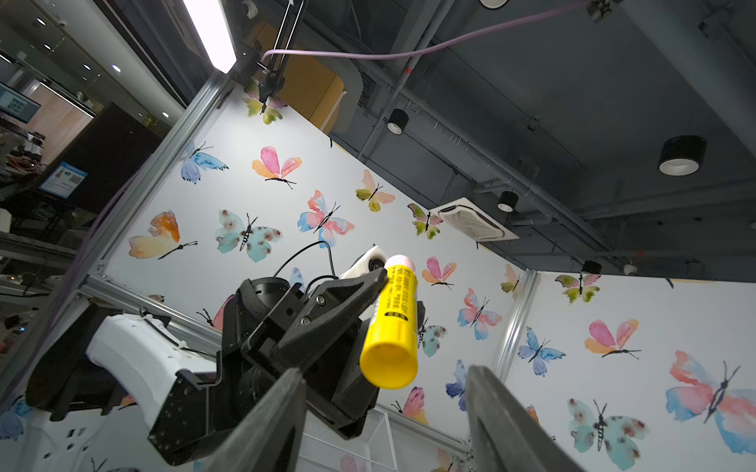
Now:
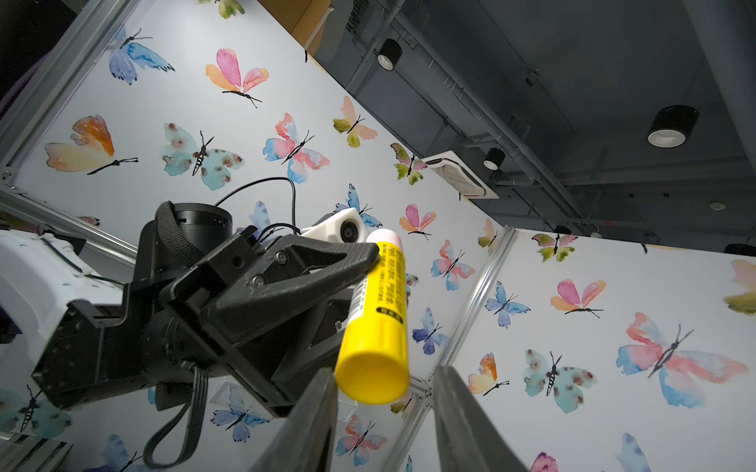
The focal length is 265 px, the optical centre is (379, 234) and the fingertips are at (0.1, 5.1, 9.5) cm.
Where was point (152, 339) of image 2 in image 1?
[244, 391]
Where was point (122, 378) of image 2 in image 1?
[225, 429]
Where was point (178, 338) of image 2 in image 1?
[260, 385]
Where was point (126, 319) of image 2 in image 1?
[222, 380]
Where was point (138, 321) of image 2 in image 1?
[229, 381]
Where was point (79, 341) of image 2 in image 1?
[188, 403]
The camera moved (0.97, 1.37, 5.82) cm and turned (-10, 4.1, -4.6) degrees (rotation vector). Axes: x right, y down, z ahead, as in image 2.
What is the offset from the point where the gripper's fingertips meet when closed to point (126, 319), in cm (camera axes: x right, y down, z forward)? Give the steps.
Same point in image 1: (222, 380)
Lens distortion: small
Without the rotation = (222, 380) rotated by (10, -4.1, 4.6) degrees = (199, 317)
Parallax in x = 199 − 126 = 73 px
Pixels from centre = 199 − 379 = -180 px
Depth = (focal length × move right − pixels from centre × move ahead) ÷ parallax = (265 × 0.97 − (-180) × 5.82) ÷ 73 = (257.05 − (-1047.6)) ÷ 73 = 1304.65 ÷ 73 = 17.9 cm
Right of the camera ≈ -17.2 cm
Down from the camera ≈ 5.4 cm
Offset = (right, down, depth) − fingertips = (-17.2, 5.4, 17.9) − (0.1, 5.1, 9.5) = (-17.3, 0.3, 8.4) cm
If I closed now, would that point be between the fingertips? no
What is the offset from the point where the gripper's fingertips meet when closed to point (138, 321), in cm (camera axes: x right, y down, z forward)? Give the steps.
Same point in image 1: (229, 381)
Lens distortion: small
Without the rotation = (229, 381) rotated by (10, -4.1, 4.6) degrees = (206, 318)
Parallax in x = 206 − 138 = 68 px
Pixels from centre = 206 − 379 = -173 px
Depth = (focal length × move right − pixels from centre × move ahead) ÷ parallax = (265 × 0.97 − (-173) × 5.82) ÷ 68 = (257.05 − (-1006.86)) ÷ 68 = 1263.91 ÷ 68 = 18.6 cm
Right of the camera ≈ -17.1 cm
Down from the camera ≈ 5.8 cm
Offset = (right, down, depth) − fingertips = (-17.1, 5.8, 18.6) − (0.1, 5.1, 9.5) = (-17.2, 0.7, 9.1) cm
If I closed now, would that point be between the fingertips? no
